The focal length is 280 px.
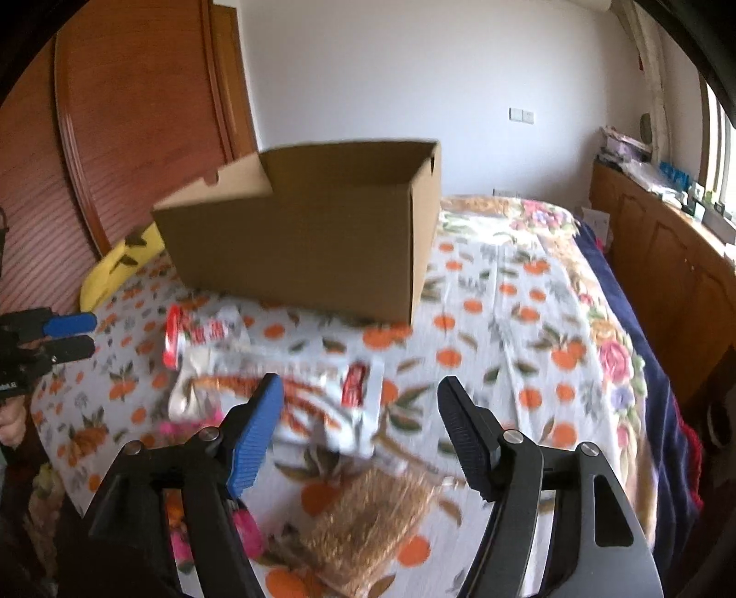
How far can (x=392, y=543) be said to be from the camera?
0.10 meters

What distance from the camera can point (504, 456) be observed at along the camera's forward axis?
0.218ft

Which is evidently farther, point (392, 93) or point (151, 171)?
point (392, 93)

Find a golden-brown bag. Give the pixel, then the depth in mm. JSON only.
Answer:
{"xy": [368, 520], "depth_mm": 112}

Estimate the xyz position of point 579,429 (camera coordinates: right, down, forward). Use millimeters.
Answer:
(157, 90, 143)

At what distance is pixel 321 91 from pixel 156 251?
170.6 centimetres

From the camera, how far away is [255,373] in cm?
19.7

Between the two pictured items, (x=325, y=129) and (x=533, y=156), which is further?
(x=325, y=129)

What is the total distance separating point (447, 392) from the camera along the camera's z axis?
102mm

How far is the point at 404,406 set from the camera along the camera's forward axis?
0.19m

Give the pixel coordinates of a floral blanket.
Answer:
[612,350]

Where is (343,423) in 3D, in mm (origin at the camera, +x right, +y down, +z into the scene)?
(-11, 76, 170)

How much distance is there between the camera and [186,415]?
17.7cm

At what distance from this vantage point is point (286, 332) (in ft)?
0.83

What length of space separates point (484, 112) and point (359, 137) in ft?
2.90

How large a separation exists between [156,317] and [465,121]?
1.93 metres

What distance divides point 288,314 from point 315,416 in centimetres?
12.4

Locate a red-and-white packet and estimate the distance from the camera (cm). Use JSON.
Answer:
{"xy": [198, 336], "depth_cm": 23.6}

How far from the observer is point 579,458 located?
0.186 ft

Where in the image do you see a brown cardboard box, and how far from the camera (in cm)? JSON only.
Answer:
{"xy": [313, 239], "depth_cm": 21.1}

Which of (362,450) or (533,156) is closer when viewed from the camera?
(362,450)

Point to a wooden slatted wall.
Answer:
(115,138)
